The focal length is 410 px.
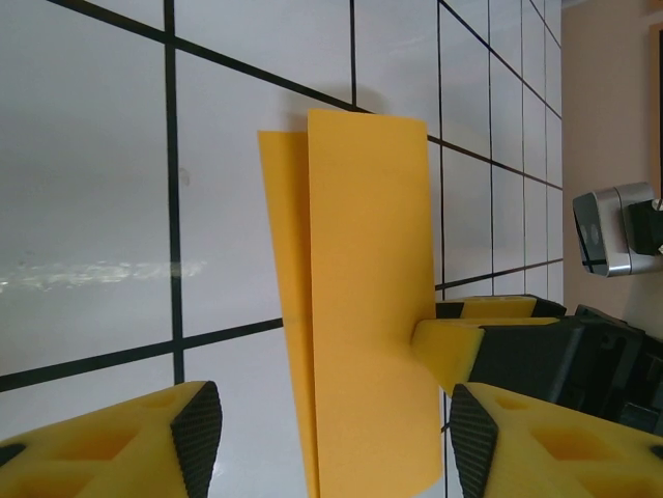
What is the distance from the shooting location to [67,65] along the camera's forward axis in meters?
0.111

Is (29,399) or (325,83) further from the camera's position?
(325,83)

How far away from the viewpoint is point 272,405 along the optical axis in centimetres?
16.7

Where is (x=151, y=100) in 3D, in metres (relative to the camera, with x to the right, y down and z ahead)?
(-0.056, -0.048, 0.128)

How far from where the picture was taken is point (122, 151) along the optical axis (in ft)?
0.400

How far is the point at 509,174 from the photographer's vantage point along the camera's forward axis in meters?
0.401

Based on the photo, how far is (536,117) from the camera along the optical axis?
479 mm

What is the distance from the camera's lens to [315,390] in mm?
180

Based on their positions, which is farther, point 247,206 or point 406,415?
point 406,415

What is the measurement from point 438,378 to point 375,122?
0.398 ft

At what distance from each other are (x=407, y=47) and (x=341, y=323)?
0.577ft

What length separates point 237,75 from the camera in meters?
0.154

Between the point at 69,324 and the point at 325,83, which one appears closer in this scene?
the point at 69,324

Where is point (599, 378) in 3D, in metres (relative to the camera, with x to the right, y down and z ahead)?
(0.107, 0.050, 0.162)

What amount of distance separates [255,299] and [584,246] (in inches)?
6.25

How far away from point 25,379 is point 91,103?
3.00 inches

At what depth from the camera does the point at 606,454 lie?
2.46 inches

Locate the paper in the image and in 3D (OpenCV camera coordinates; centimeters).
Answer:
(363,311), at (1.6, 2.8, 19.2)
